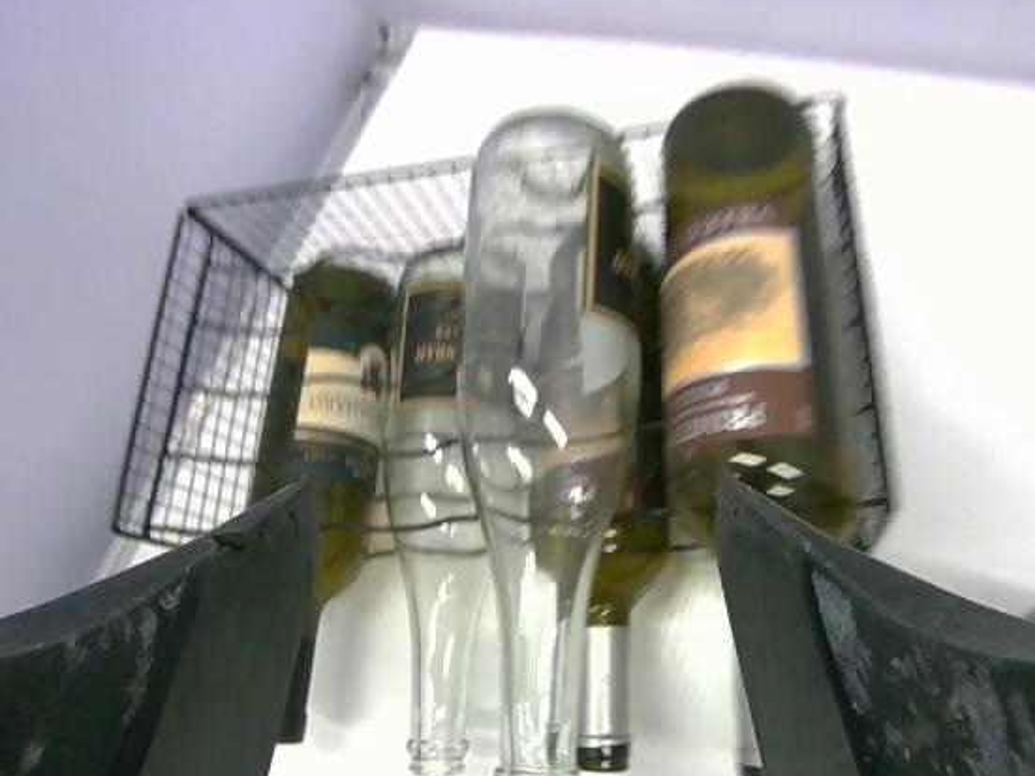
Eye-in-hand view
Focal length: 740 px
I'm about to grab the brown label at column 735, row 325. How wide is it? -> A gripper closing on the brown label at column 735, row 325 needs an opening of about 5.7 cm.
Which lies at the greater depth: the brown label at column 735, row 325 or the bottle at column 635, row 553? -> Of the brown label at column 735, row 325 and the bottle at column 635, row 553, the one farther from the camera is the bottle.
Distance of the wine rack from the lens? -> The photo places the wine rack at a depth of 60.0 cm.
